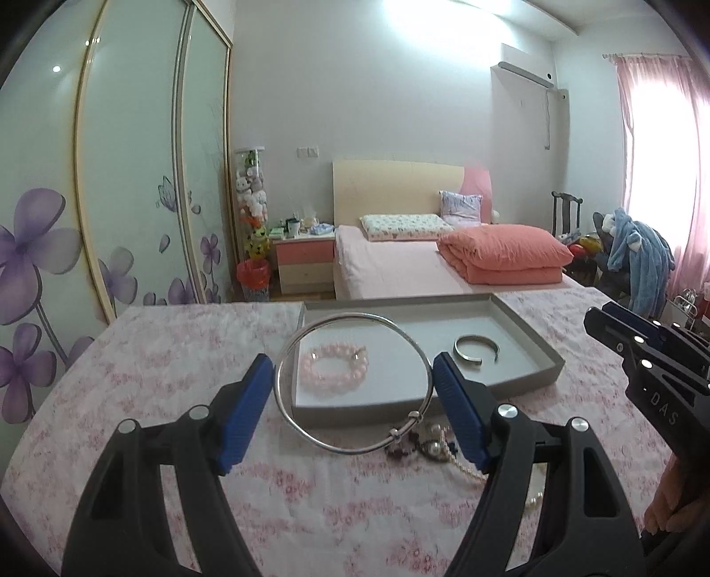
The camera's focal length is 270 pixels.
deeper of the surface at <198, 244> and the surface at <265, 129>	the surface at <265, 129>
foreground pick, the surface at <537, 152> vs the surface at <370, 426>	the surface at <370, 426>
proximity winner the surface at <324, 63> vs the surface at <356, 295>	the surface at <356, 295>
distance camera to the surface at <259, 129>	6.1 ft
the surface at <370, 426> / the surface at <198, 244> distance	5.4 ft
